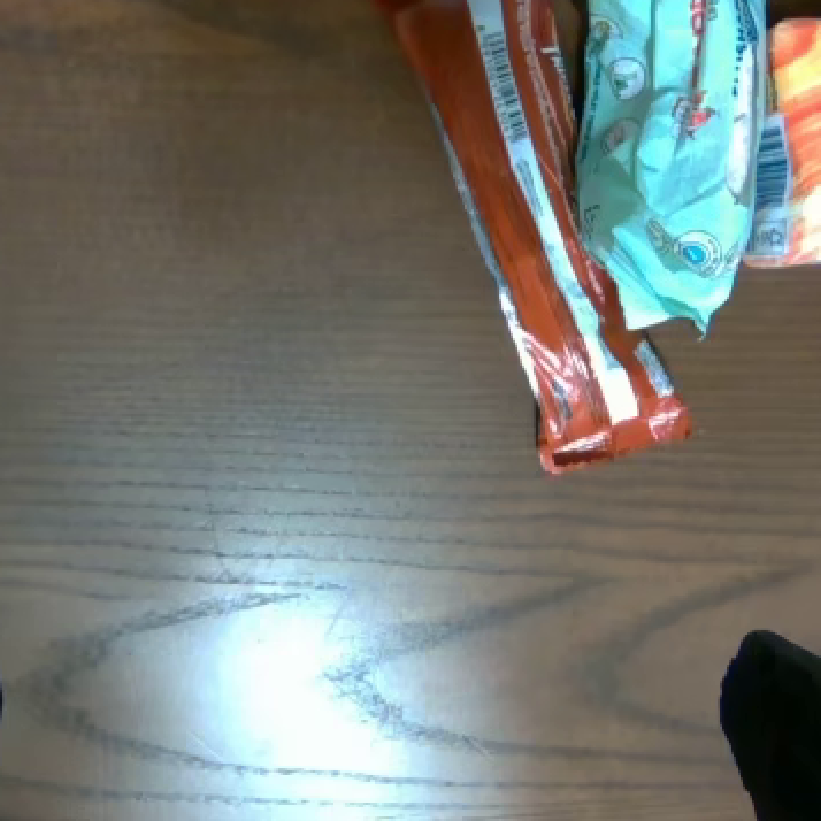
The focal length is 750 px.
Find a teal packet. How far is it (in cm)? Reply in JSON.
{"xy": [677, 42], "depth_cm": 20.5}
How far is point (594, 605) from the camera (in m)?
0.284
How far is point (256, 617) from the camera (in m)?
0.270
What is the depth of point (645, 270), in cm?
20.8
